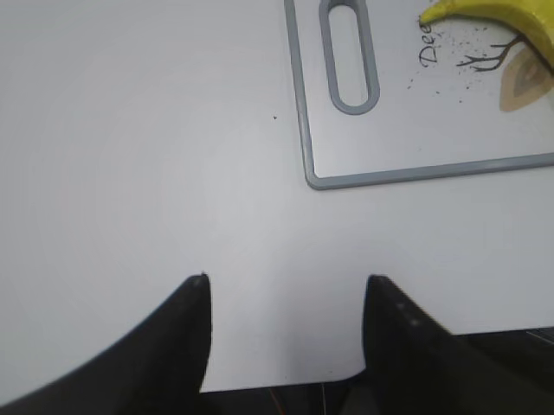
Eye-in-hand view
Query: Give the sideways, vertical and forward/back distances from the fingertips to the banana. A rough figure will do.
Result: Looks like 18 cm to the right, 9 cm up and 25 cm forward.
